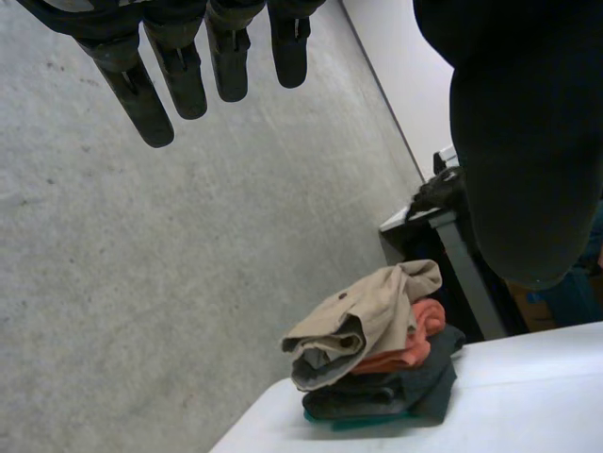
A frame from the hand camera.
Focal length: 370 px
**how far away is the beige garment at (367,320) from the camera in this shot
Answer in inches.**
18.1 in or so.

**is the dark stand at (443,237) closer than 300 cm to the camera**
Yes.

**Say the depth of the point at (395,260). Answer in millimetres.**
Somewhere near 1762 mm.

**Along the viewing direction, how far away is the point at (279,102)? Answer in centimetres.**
Close to 142.2 cm.

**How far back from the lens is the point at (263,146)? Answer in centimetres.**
That's 124.0 cm.

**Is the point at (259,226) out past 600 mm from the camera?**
Yes.

